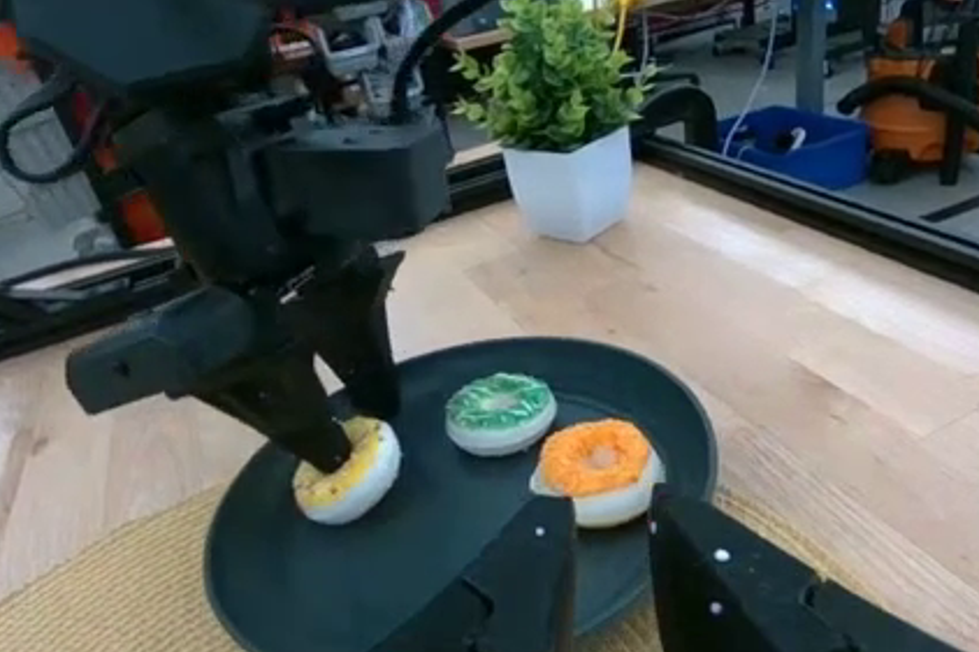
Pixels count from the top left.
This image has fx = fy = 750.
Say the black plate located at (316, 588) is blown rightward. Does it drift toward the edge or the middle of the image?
The middle.

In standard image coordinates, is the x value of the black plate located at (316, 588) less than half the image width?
Yes.

